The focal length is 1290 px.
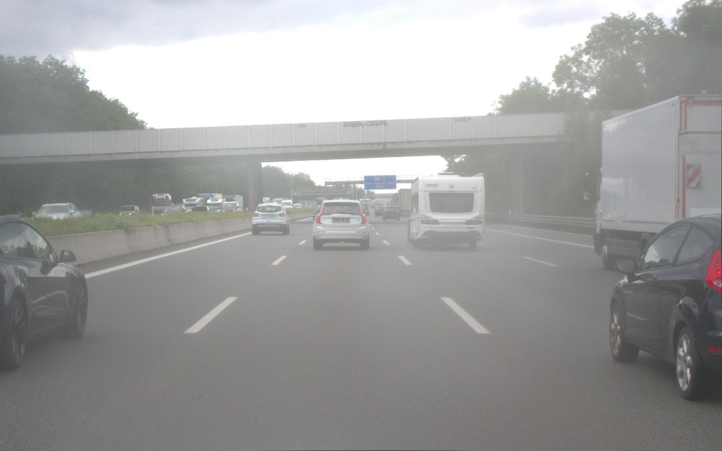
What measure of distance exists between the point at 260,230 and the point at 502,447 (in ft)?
204

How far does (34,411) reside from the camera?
943cm

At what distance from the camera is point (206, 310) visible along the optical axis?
18276 millimetres

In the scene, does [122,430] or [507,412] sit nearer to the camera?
[122,430]

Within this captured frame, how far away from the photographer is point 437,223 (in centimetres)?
4252

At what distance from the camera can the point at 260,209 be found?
6557 cm

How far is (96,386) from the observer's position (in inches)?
423

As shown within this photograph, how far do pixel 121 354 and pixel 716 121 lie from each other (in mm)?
13064

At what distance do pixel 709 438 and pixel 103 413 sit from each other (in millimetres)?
4193

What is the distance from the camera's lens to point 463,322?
54.5ft

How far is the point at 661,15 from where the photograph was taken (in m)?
22.5

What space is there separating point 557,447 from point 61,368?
5.55m

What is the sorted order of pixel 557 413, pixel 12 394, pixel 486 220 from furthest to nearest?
pixel 486 220, pixel 12 394, pixel 557 413

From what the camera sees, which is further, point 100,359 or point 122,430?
point 100,359

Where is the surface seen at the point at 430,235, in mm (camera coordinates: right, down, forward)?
(2389, 489, 42798)

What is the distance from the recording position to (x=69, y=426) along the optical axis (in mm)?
8776

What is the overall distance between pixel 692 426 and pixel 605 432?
2.20ft

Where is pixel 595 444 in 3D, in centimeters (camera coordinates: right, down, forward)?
(149, 139, 807)

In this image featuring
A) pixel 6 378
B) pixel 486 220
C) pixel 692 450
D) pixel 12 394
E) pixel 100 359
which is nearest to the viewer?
pixel 692 450

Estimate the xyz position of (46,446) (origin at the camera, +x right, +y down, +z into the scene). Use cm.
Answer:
(-195, 140, 804)

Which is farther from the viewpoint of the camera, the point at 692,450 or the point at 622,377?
the point at 622,377

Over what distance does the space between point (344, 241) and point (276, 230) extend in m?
23.0

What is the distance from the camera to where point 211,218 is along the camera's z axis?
60.1 meters
